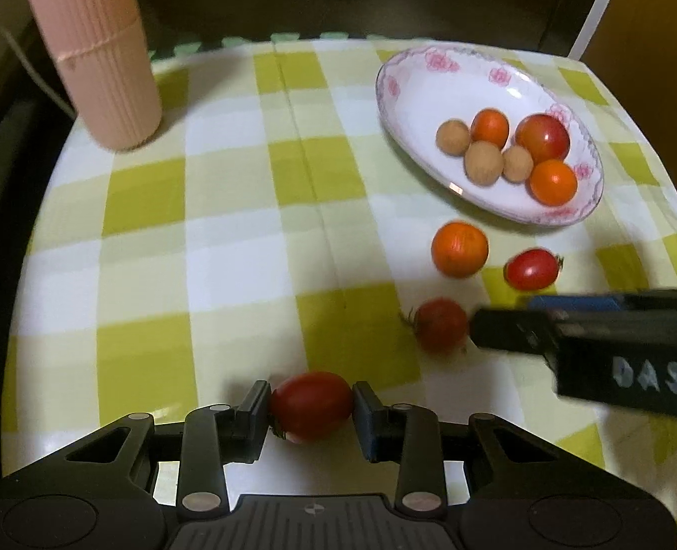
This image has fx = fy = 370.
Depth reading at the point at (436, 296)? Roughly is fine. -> About 20 centimetres.
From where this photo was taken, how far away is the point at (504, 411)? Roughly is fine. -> I'd estimate 18 centimetres.
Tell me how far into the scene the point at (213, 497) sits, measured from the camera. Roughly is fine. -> Depth: 6 centimetres.
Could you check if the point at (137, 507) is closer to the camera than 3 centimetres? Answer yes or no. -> no
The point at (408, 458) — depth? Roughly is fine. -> It's about 7 centimetres away.
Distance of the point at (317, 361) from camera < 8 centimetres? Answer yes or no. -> no
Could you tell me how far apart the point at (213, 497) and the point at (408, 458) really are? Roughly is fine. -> approx 4 centimetres
